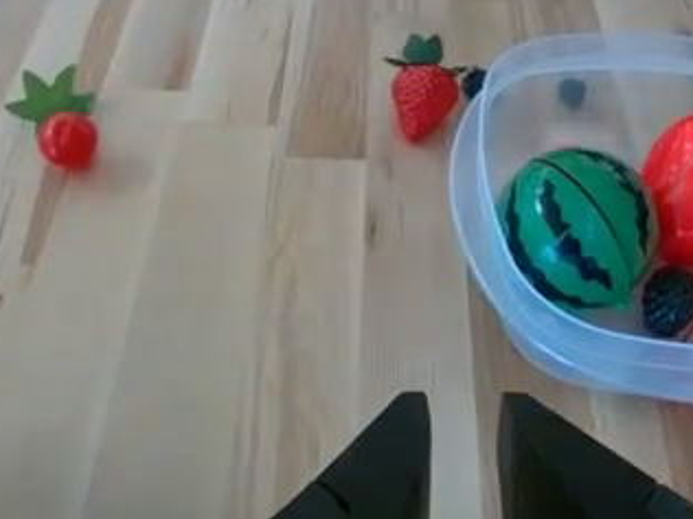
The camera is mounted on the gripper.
Q1. Not the length, the width: how wide is the toy watermelon in cm?
A1. 5.3 cm

Q2. what's the real distance the red fruit near (66, 134) to the toy watermelon near (577, 220)
I need it in cm.
A2. 22.3 cm

Q3. Which is the far one, the strawberry near (422, 84) or the small dark berry near (676, 292)?
A3. the strawberry

